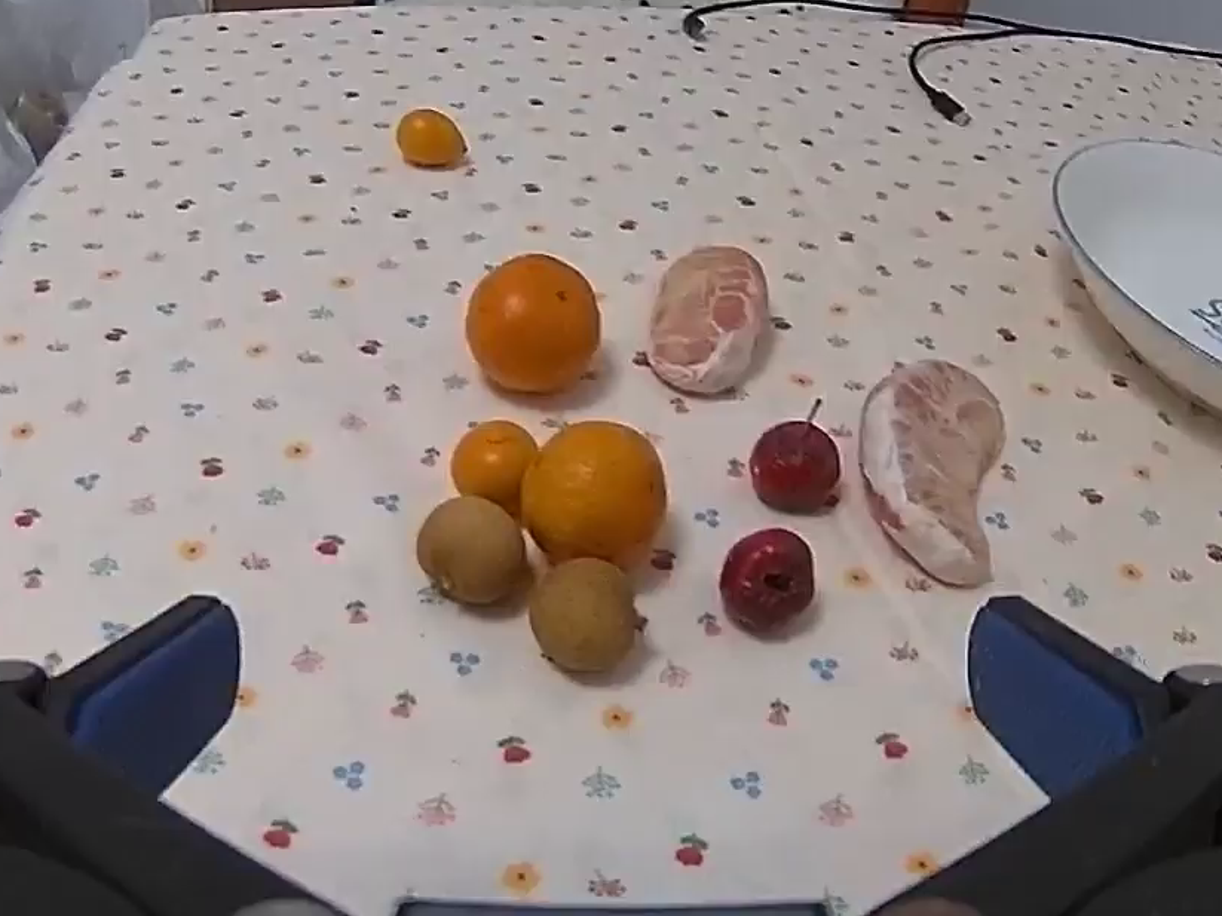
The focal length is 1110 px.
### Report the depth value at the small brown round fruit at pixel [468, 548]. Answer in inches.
The depth is 10.4 in.

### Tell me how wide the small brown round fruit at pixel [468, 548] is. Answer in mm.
Looks like 28 mm.

